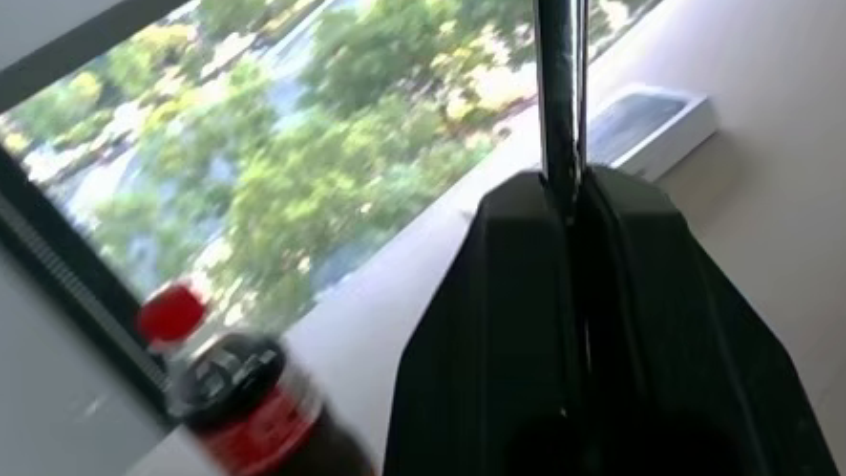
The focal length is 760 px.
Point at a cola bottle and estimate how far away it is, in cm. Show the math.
Location: (249, 404)
Edge pixels: (210, 453), (301, 370)
Size in pixels = sqrt((301 - 210)**2 + (453 - 370)**2) = 123 px
Real size ~ 5.3 cm
Distance from the camera = focal length * real size / size in pixels = 760 * 5.3 / 123 = 32.7 cm
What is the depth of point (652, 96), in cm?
52.1
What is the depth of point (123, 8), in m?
0.80
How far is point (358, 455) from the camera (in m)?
0.38
